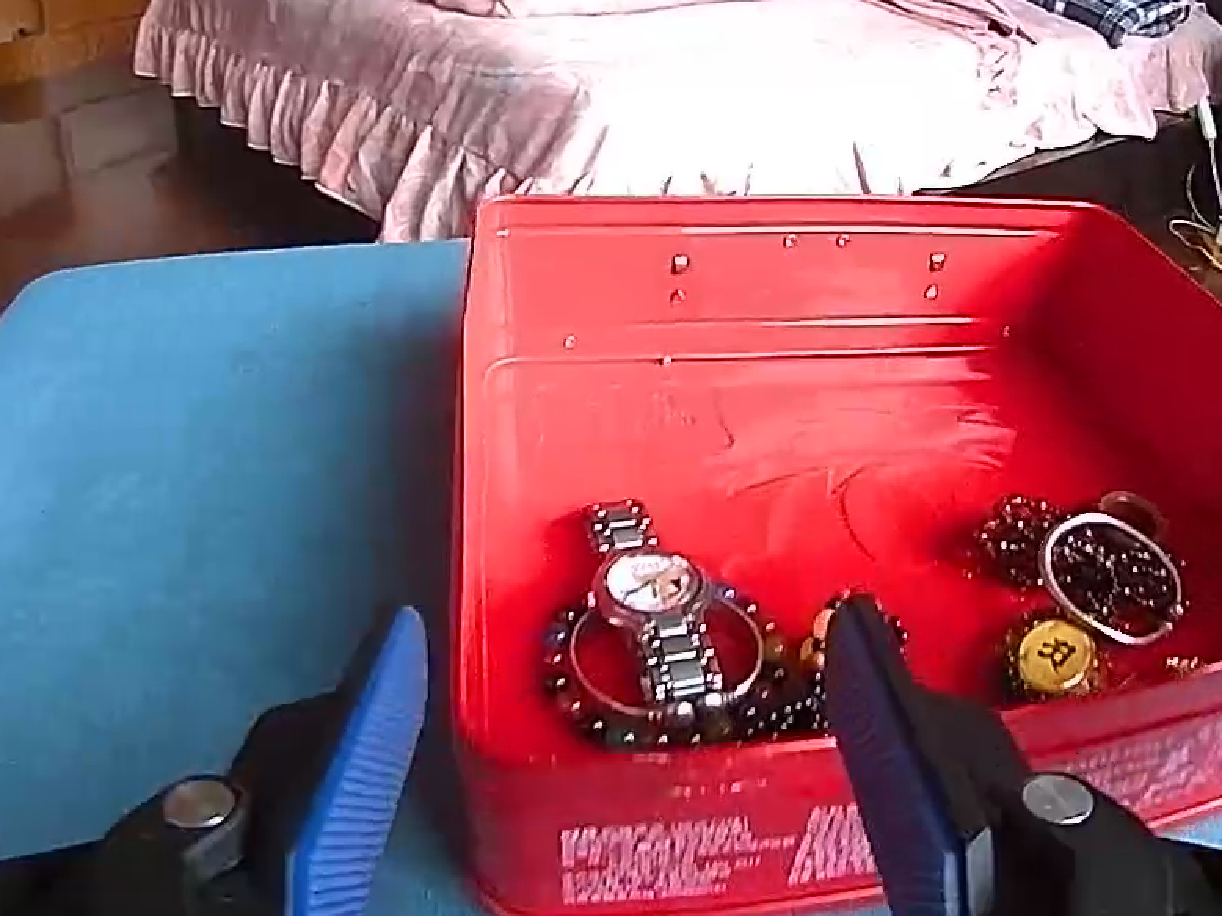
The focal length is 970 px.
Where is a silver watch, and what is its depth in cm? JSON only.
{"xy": [645, 590], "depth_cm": 23.9}
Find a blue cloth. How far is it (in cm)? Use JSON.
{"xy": [149, 519], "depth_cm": 27.4}
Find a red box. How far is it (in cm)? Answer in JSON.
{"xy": [821, 385], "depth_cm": 35.5}
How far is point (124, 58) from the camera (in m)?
2.82
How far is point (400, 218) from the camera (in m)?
1.11
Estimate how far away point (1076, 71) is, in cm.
144.6
